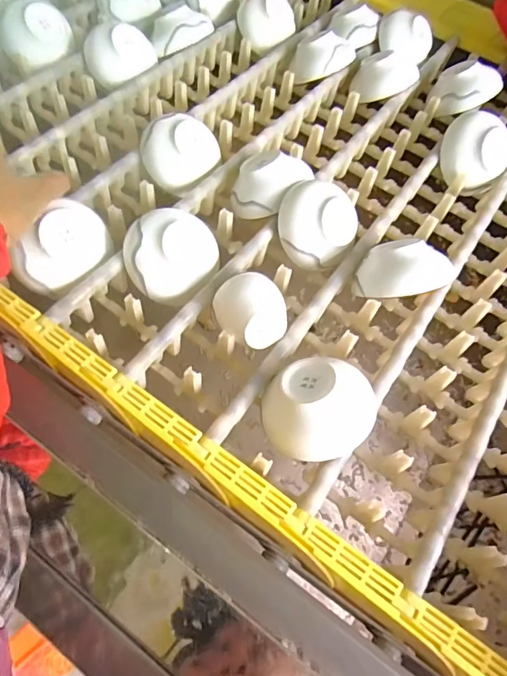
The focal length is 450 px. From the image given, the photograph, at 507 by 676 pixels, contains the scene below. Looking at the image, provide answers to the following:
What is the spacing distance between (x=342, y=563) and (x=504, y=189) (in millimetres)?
529

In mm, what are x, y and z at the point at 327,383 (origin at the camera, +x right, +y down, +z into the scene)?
(67, 41, 411)

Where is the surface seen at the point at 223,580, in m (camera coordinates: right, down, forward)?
(-0.023, 0.185, 0.346)

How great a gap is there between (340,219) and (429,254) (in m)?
0.109

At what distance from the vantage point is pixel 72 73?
683mm

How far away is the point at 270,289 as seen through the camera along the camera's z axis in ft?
1.564

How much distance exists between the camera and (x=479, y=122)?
609 millimetres

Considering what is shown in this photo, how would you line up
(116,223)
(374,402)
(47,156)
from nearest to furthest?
(374,402) → (116,223) → (47,156)

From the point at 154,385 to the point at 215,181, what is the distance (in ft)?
0.895

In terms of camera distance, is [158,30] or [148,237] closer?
[148,237]

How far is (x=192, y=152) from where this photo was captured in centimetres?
57.2

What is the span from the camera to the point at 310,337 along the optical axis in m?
0.523

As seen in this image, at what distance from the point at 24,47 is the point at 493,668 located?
89.0 cm

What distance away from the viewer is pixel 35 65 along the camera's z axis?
660 mm

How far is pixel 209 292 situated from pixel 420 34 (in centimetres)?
60.6

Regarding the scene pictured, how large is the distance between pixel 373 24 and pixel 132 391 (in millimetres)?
722

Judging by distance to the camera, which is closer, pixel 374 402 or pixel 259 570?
pixel 259 570

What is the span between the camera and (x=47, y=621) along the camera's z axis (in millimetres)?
325

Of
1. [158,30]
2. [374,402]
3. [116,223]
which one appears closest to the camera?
[374,402]

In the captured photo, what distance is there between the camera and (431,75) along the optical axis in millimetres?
783

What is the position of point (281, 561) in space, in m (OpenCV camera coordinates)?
(0.022, 0.177, 0.359)

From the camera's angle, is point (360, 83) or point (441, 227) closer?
point (441, 227)

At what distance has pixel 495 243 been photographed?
2.060 ft
